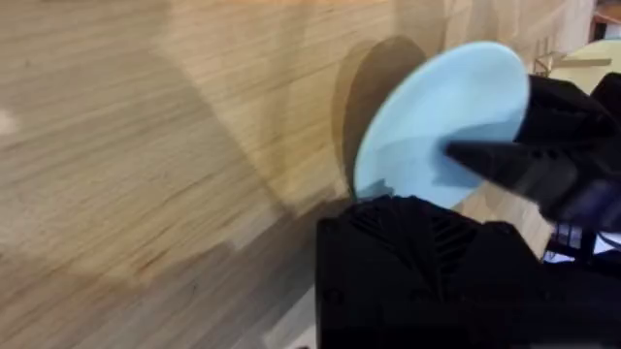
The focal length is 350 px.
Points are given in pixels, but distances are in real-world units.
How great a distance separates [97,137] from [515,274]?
150 millimetres

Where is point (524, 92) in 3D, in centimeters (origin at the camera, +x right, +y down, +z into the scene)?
(11.8, -4.7, 19.3)

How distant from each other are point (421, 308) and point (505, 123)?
0.484 ft

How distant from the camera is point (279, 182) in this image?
0.152 meters

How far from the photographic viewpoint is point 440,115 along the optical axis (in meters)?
0.188

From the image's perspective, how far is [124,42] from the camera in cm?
9.9

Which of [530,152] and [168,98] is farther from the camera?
[530,152]

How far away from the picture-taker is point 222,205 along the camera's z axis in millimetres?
132

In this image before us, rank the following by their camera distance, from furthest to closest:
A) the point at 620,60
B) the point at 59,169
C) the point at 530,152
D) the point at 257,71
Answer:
the point at 620,60, the point at 530,152, the point at 257,71, the point at 59,169

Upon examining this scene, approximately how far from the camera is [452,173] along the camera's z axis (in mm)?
207

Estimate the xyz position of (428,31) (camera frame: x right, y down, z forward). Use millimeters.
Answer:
(77, -93, 224)

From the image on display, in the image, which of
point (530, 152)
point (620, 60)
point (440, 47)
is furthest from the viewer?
point (620, 60)

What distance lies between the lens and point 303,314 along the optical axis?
0.179 metres

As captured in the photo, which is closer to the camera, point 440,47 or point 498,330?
point 498,330

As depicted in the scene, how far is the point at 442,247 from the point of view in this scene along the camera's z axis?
0.495 feet

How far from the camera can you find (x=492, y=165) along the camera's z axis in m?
0.197

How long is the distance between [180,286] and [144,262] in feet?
0.059

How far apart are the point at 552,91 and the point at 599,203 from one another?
0.075m

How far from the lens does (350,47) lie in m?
0.171

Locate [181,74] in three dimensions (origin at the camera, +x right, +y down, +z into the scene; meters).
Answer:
(-0.040, -0.033, 0.112)

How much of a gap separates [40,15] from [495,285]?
16.1 cm

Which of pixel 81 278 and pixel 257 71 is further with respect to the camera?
pixel 257 71

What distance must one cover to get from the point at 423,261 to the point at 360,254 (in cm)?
2.6
